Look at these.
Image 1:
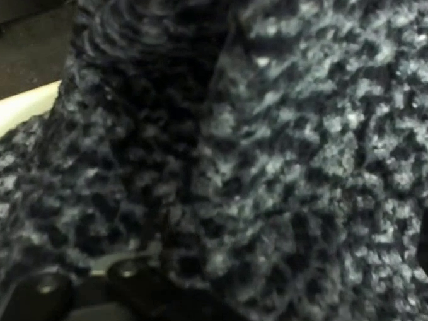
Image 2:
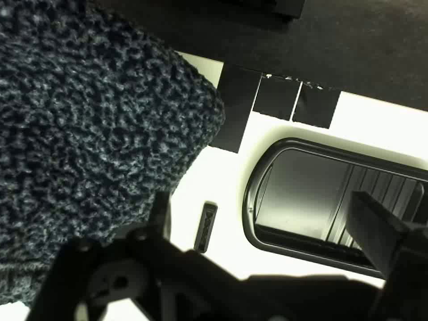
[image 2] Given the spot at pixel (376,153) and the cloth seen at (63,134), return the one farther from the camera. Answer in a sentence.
Measured from the camera, the farther of the spot at pixel (376,153) and the cloth seen at (63,134) is the spot at pixel (376,153).

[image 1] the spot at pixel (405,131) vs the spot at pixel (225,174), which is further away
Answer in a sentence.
Looking at the spot at pixel (405,131) and the spot at pixel (225,174), the one further back is the spot at pixel (405,131).

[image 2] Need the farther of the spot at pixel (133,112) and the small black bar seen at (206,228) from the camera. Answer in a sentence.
Of the spot at pixel (133,112) and the small black bar seen at (206,228), the camera is farther from the small black bar seen at (206,228).

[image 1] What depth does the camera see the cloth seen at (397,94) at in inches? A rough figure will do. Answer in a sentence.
From where the picture was taken, the cloth seen at (397,94) is about 6 in away.

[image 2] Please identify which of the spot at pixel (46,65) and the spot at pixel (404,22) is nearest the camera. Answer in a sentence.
Depth-wise, of the spot at pixel (46,65) and the spot at pixel (404,22), the nearer is the spot at pixel (46,65).

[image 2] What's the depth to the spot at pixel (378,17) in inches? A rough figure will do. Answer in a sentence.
Seen from the camera, the spot at pixel (378,17) lies at a depth of 45 in.

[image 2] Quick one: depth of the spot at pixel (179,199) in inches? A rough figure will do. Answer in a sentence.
The spot at pixel (179,199) has a depth from the camera of 17 in.

